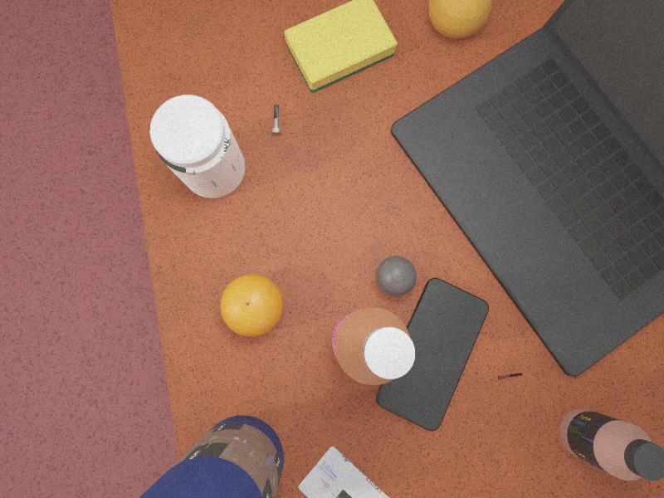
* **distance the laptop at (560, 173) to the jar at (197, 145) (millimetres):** 389
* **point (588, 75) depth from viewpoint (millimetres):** 544
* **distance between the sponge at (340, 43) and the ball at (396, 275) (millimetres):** 269
